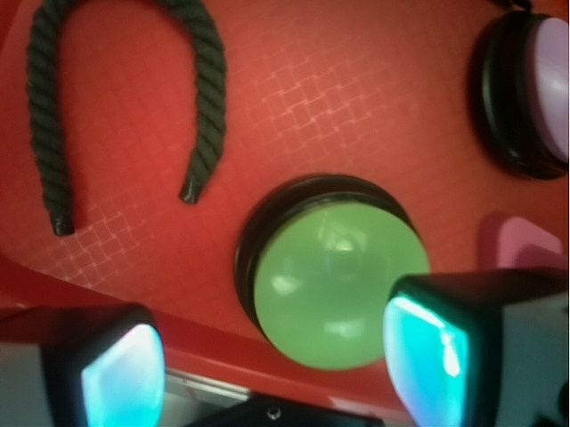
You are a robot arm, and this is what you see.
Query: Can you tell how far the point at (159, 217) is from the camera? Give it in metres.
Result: Approx. 0.131 m
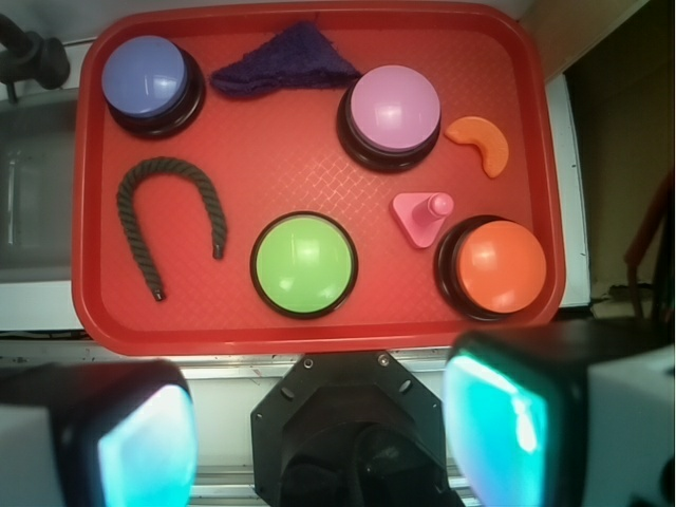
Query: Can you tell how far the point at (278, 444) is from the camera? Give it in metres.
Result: Approx. 0.254 m
